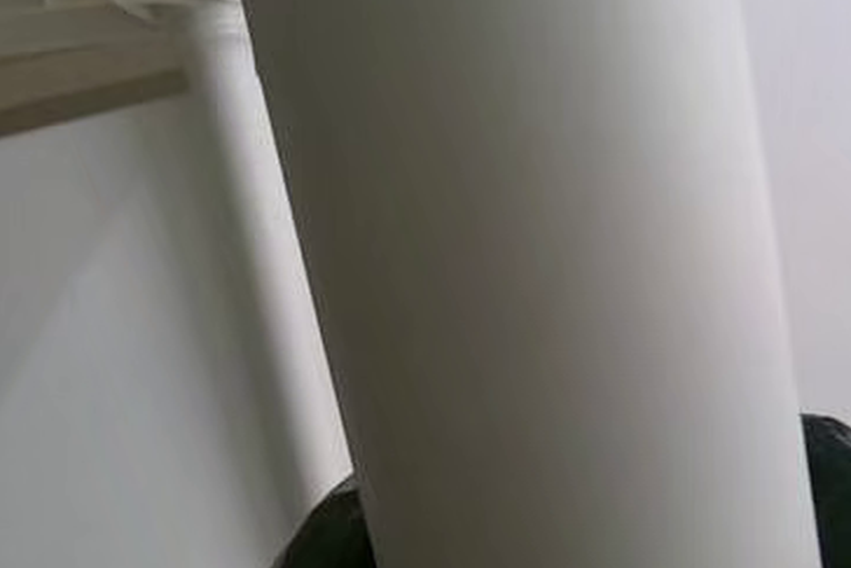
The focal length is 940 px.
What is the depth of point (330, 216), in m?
0.063
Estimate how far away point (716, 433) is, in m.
0.060
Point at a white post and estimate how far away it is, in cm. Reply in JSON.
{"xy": [499, 36], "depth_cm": 5.7}
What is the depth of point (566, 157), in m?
0.057
